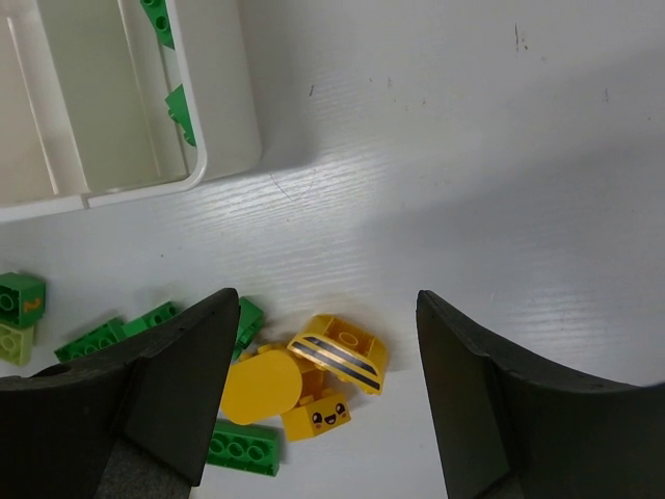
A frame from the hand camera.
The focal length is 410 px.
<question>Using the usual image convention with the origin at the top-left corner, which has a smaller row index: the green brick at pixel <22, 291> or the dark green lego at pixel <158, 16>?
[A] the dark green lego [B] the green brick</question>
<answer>A</answer>
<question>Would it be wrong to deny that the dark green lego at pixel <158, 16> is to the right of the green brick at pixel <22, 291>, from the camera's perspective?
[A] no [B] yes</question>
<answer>B</answer>
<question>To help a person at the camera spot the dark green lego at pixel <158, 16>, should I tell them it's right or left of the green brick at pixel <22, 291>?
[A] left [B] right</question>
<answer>B</answer>
